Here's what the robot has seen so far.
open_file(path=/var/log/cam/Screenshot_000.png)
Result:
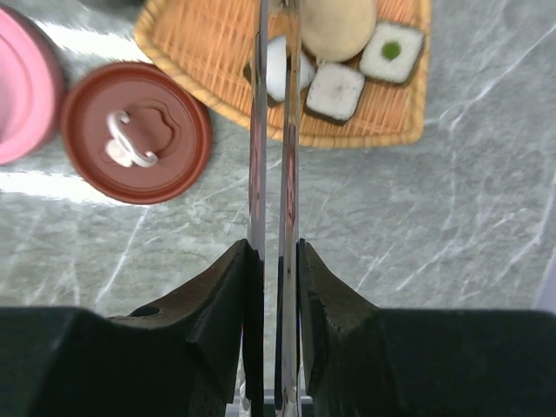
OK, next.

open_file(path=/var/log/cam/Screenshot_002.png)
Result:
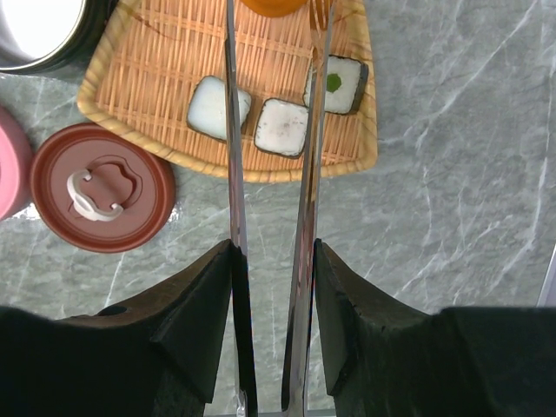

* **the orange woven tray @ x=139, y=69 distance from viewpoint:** 25.8 centimeters
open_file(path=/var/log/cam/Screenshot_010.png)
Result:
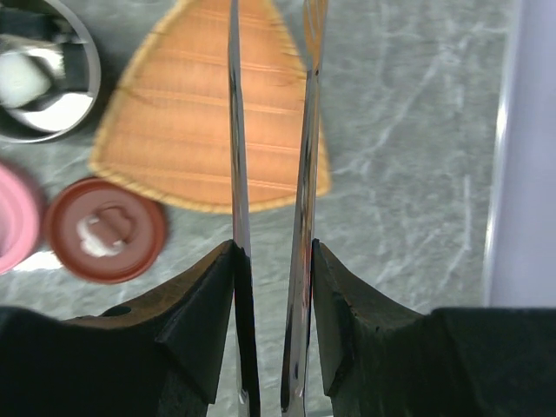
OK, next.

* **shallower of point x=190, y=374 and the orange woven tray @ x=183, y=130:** point x=190, y=374
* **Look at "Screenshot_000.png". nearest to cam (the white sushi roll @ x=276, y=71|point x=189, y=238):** the white sushi roll @ x=276, y=71
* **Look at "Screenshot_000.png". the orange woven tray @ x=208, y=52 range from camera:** 26.0 centimeters
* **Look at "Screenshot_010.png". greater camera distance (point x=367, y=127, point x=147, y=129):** point x=367, y=127
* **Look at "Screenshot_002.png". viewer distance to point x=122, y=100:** 25.6 centimeters
